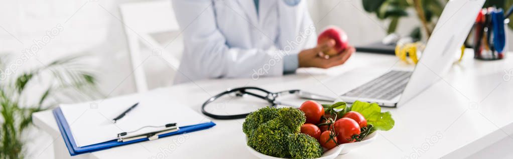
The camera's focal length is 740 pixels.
Depth reading at the blue clipboard seen at 112,142? (in feet) A rough figure will do. Leave out the unit.
Answer:
4
Tell me: the laptop keyboard or the metal clipboard clip, which is nearer the camera?
Answer:
metal clipboard clip
Which is farther out, the stethoscope or the yellow measuring tape?
Answer:
yellow measuring tape
